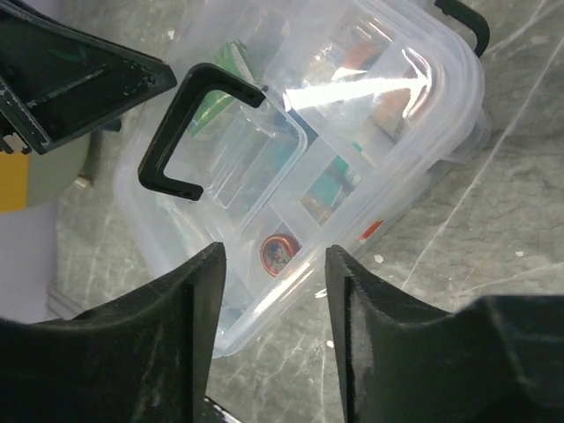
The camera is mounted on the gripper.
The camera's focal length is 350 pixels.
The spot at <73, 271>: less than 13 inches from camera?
no
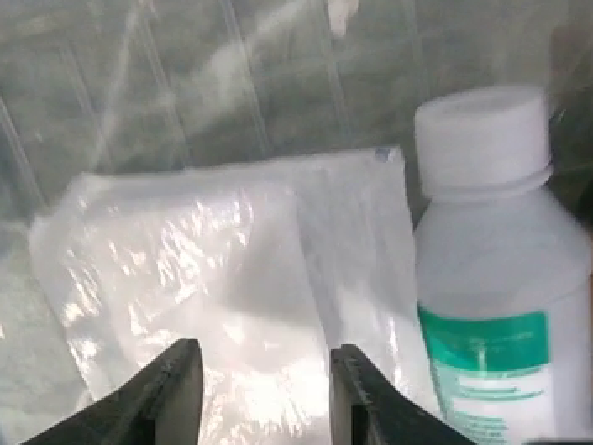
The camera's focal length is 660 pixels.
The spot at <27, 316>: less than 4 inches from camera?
no
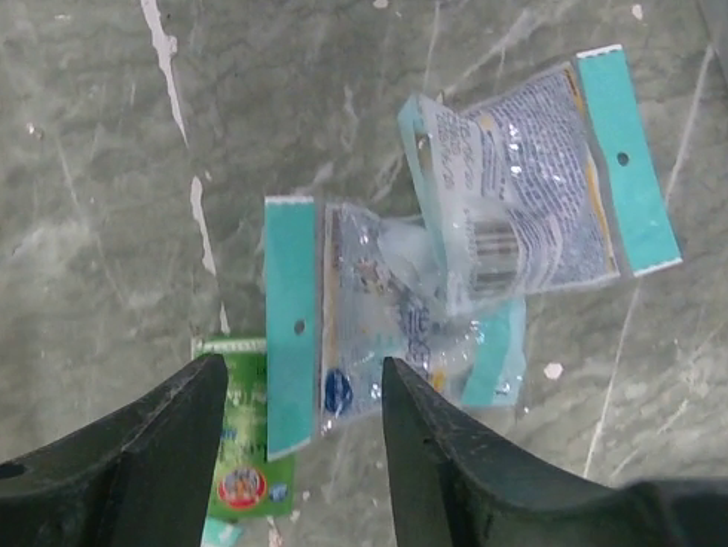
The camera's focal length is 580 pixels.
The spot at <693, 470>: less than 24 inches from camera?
yes
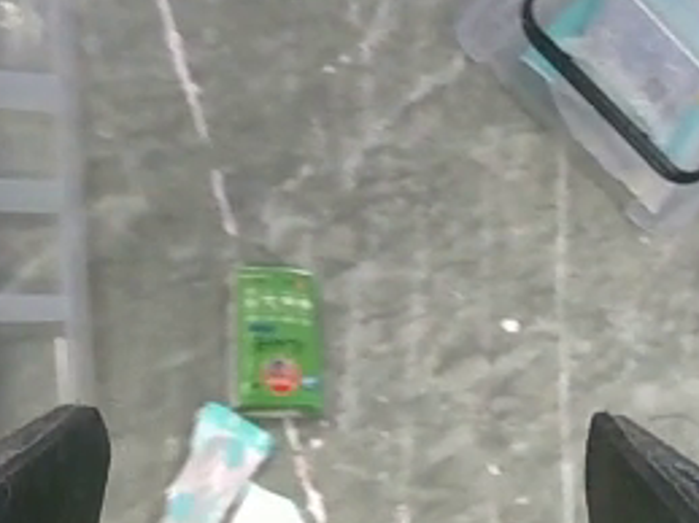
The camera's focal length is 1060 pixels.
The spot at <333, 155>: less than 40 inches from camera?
yes
